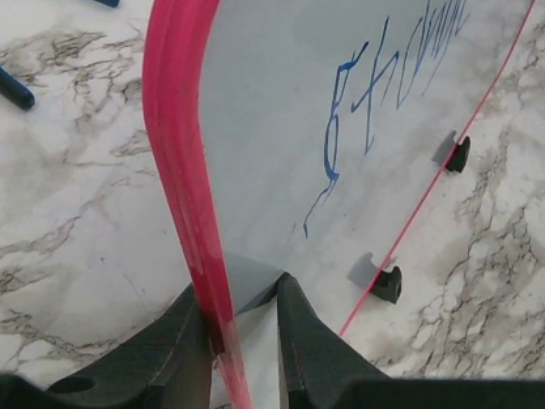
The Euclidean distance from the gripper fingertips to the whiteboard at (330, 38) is 7.7 centimeters.
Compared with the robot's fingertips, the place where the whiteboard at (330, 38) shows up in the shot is higher.
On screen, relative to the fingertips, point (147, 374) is lower.
